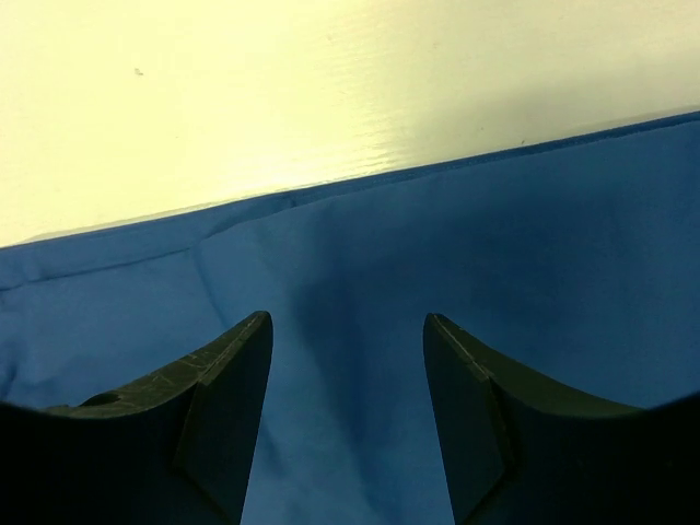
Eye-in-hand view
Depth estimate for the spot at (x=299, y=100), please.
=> 7.4 inches
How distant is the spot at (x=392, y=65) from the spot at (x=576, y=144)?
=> 3.2 inches
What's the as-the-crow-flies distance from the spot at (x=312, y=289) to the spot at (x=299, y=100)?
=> 3.3 inches
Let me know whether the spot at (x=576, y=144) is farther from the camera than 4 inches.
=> yes
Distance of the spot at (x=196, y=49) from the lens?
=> 7.6 inches
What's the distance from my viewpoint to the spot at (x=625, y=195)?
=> 6.5 inches
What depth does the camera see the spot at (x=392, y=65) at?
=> 7.0 inches
